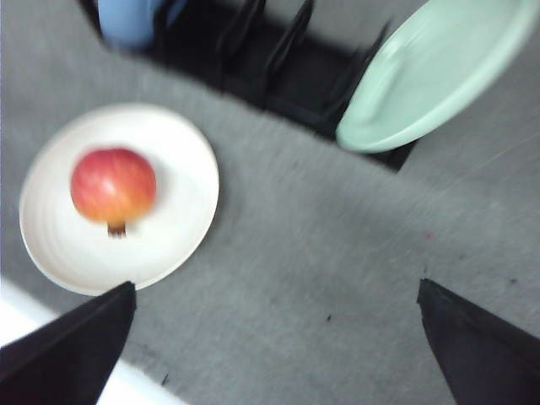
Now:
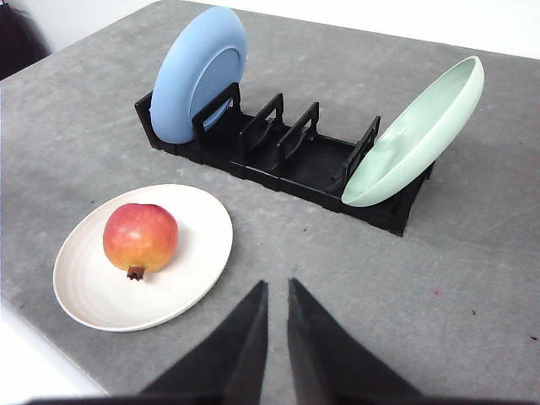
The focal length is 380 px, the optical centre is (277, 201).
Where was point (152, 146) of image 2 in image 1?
[101, 44]
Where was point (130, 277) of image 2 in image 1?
[111, 232]
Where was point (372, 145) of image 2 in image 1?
[372, 58]
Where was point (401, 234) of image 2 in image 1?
[396, 171]
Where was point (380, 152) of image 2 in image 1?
[381, 67]
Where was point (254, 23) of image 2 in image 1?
out of view
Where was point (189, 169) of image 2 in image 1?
[154, 78]
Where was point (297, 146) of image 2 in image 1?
[284, 54]
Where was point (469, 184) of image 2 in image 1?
[472, 107]
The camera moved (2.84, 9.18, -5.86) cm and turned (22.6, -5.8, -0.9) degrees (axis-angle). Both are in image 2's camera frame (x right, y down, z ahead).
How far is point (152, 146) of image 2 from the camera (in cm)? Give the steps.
In image 1: (101, 44)
Lens distortion: small
Without the rotation = (101, 44) rotated by (-22.6, 5.8, 0.9) degrees = (158, 203)
Shift in y = 203 - 146 = 57 px
Pixels from centre = 203 - 201 = 2 px
Depth = (focal length × move down - pixels from centre × move ahead) / shift = (380 × 9.18 - 2 × (-5.86)) / 57 = (3488.4 - (-11.72)) / 57 = 3500.12 / 57 = 61.4 cm
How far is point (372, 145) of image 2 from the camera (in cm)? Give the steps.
In image 1: (372, 58)
Lens distortion: small
Without the rotation = (372, 58) rotated by (-22.6, 5.8, 0.9) degrees = (408, 214)
Shift in y = 214 - 145 = 69 px
Pixels from centre = 214 - 201 = 13 px
Depth = (focal length × move down - pixels from centre × move ahead) / shift = (380 × 9.18 - 13 × (-5.86)) / 69 = (3488.4 - (-76.18)) / 69 = 3564.58 / 69 = 51.7 cm
